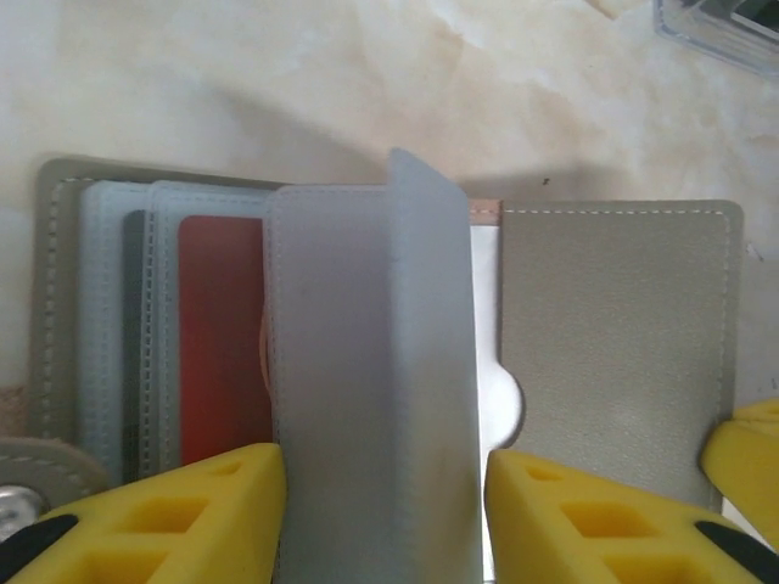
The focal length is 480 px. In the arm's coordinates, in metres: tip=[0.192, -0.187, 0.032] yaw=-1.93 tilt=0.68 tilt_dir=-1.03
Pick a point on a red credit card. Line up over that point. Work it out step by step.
Red credit card: at (219, 342)
Spot straight below the gripper: (385, 470)
Offset right in the image ≈ -0.030 m
Offset up in the image ≈ 0.025 m
Image right, in the arm's axes = (cos(yaw), sin(yaw)) = (cos(-1.93), sin(-1.93)) = (-0.352, -0.936)
Image up, in the arm's axes = (-sin(yaw), cos(yaw)) = (0.936, -0.352)
Move = offset right * image right + offset up * image up = -0.030 * (-0.352, -0.936) + 0.025 * (0.936, -0.352) = (0.034, 0.019) m
Goal = tip + move = (0.192, -0.187) + (0.034, 0.019) = (0.226, -0.168) m
Length of the move = sqrt(0.034^2 + 0.019^2) = 0.039 m
Lined up already (within 0.02 m)? 0.039 >= 0.02, so no
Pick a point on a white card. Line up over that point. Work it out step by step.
White card: at (487, 316)
Spot straight below the gripper: (385, 470)
Offset right in the image ≈ 0.031 m
Offset up in the image ≈ 0.031 m
Image right, in the arm's axes = (cos(yaw), sin(yaw)) = (cos(-1.93), sin(-1.93)) = (-0.352, -0.936)
Image up, in the arm's axes = (-sin(yaw), cos(yaw)) = (0.936, -0.352)
Move = offset right * image right + offset up * image up = 0.031 * (-0.352, -0.936) + 0.031 * (0.936, -0.352) = (0.018, -0.040) m
Goal = tip + move = (0.192, -0.187) + (0.018, -0.040) = (0.210, -0.227) m
Length of the move = sqrt(0.018^2 + (-0.040)^2) = 0.044 m
Lined up already (within 0.02 m)? 0.044 >= 0.02, so no
